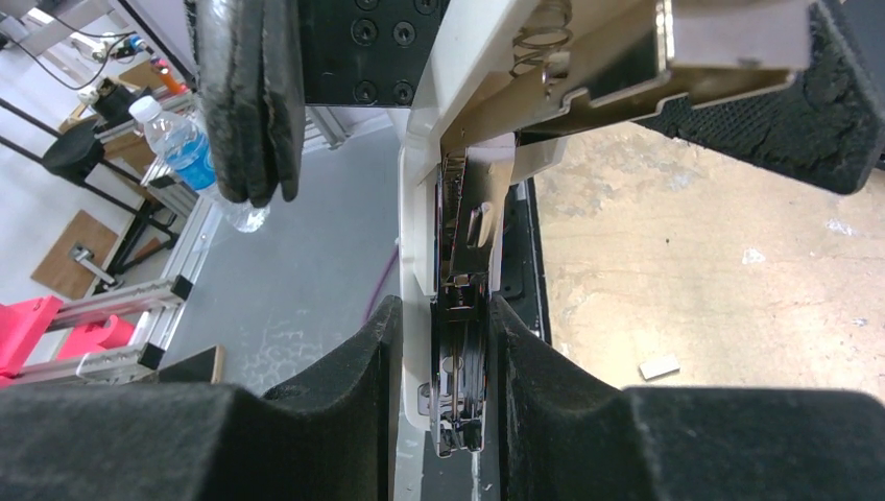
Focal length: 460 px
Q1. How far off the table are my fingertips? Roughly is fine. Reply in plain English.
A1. The drop is 0.26 metres.

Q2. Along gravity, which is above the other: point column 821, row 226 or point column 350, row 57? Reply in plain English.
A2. Point column 350, row 57 is higher.

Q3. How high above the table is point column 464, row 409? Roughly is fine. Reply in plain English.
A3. It's 0.25 metres up.

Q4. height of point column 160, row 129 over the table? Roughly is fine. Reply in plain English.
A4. Its height is 0.19 metres.

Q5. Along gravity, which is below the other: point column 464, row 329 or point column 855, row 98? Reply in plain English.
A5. It's point column 464, row 329.

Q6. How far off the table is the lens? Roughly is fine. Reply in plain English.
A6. It's 0.38 metres up.

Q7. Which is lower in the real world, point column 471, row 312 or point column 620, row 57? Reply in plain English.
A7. It's point column 471, row 312.

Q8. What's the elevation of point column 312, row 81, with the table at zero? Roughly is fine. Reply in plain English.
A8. It's 0.33 metres up.

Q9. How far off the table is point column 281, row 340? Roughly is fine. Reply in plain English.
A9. Its height is 0.00 metres.

